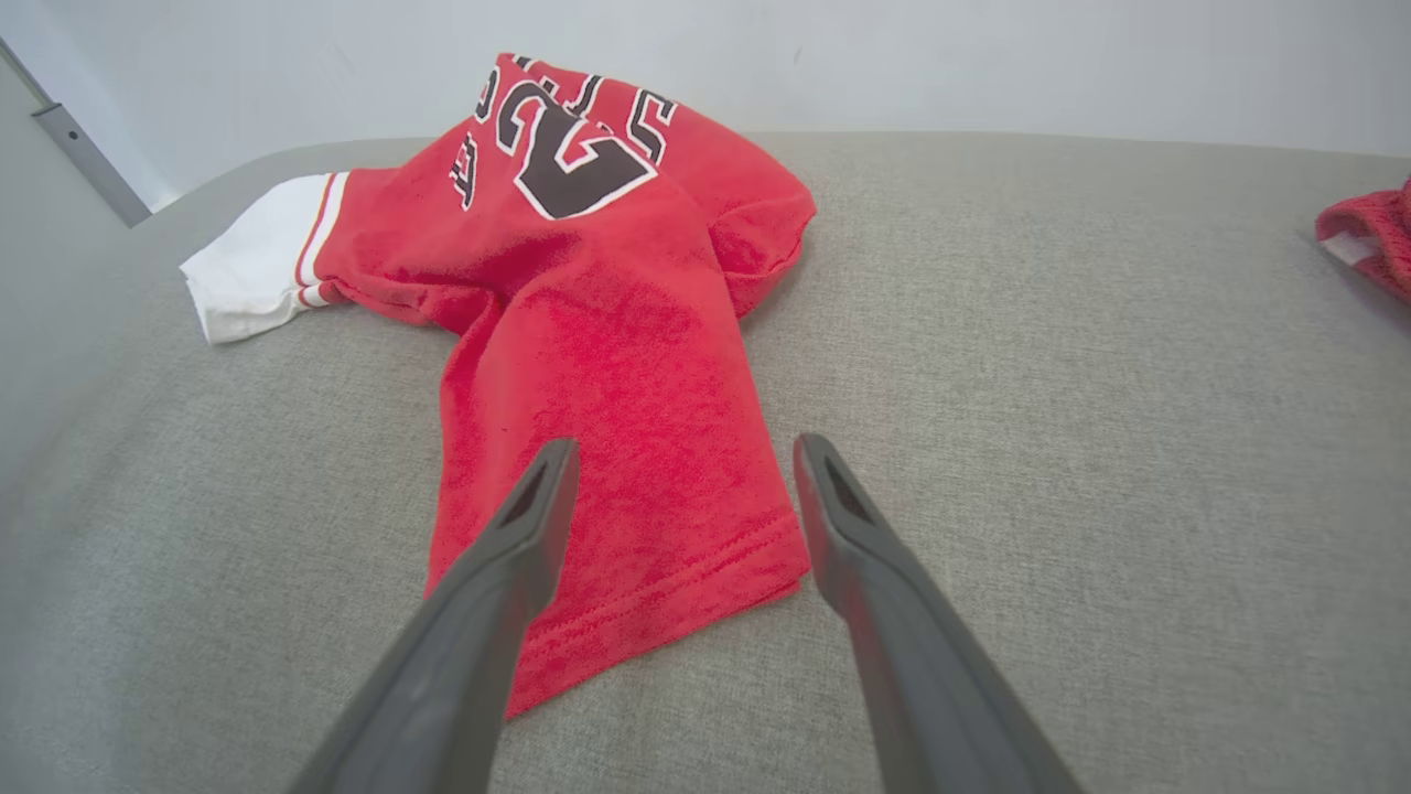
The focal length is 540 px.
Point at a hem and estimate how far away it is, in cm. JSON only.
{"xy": [663, 583], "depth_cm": 15.8}
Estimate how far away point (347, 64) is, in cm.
66.9
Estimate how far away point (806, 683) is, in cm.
14.4
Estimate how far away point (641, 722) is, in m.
0.144
